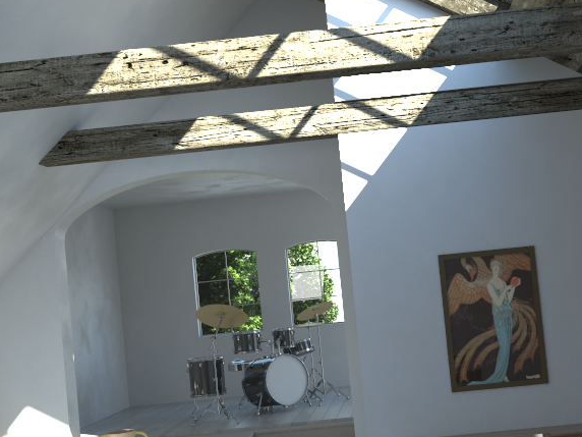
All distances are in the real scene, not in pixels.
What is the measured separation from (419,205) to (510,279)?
89cm

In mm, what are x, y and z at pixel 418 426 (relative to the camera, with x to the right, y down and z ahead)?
(965, 1573, 6736)

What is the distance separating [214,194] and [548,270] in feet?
23.0

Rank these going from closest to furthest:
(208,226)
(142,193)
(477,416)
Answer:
(477,416)
(142,193)
(208,226)

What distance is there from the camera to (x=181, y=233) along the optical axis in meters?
13.6

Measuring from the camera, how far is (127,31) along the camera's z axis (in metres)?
6.79

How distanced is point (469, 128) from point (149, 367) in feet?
26.4

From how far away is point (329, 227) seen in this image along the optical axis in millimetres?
13393

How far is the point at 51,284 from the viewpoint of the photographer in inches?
333

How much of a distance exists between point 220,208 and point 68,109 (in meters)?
6.69

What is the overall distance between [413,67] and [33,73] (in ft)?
6.99

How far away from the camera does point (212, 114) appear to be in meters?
8.42

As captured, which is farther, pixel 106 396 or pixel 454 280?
pixel 106 396

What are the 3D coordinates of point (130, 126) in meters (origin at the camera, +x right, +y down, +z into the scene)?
(-1.24, -0.71, 7.19)

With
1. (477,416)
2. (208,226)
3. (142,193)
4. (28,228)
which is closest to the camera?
(477,416)

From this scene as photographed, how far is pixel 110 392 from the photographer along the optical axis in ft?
41.8

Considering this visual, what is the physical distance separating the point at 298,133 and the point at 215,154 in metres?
1.55

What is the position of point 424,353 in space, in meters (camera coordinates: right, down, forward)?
(1.02, 1.03, 6.77)

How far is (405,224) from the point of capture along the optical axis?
270 inches

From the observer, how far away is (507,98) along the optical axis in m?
6.87

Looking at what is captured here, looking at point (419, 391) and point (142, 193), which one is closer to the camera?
point (419, 391)

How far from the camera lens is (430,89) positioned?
273 inches

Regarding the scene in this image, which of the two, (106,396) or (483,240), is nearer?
(483,240)
